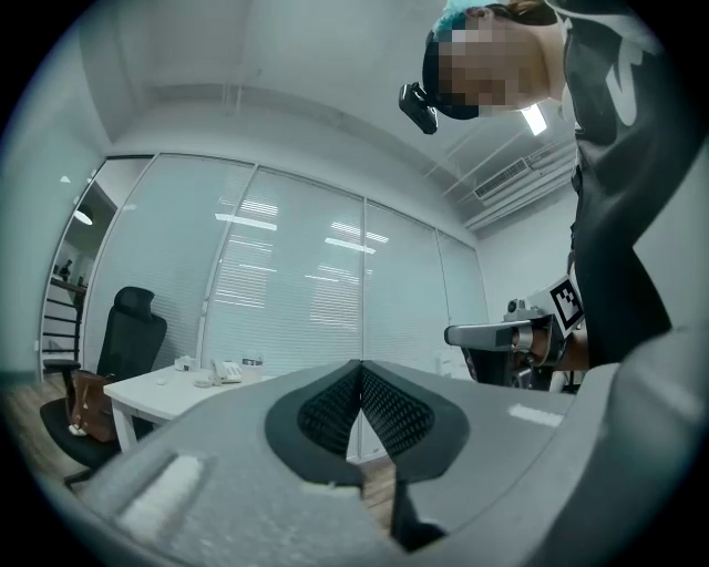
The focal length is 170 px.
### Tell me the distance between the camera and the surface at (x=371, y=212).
1.63 m

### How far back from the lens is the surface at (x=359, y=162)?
1.77 m

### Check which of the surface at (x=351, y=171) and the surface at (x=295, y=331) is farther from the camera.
the surface at (x=351, y=171)

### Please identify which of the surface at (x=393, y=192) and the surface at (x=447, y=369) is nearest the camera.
the surface at (x=447, y=369)

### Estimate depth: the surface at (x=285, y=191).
1.26 m

